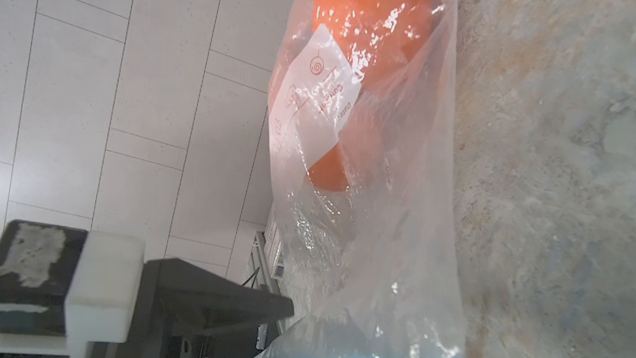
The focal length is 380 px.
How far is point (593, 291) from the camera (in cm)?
12.0
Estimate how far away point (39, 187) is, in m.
0.66
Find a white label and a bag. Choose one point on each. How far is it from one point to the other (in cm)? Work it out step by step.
White label: at (316, 98), depth ≈ 26.0 cm
Bag: at (364, 72), depth ≈ 24.2 cm
Gap in the image plane ≈ 3.4 cm
Depth gap = 26.0 − 24.2 = 1.8 cm
Straight-line distance = √(gap in the image plane² + depth gap²) = √(3.4² + 1.8²) = 3.8 cm
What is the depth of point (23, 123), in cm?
62.9
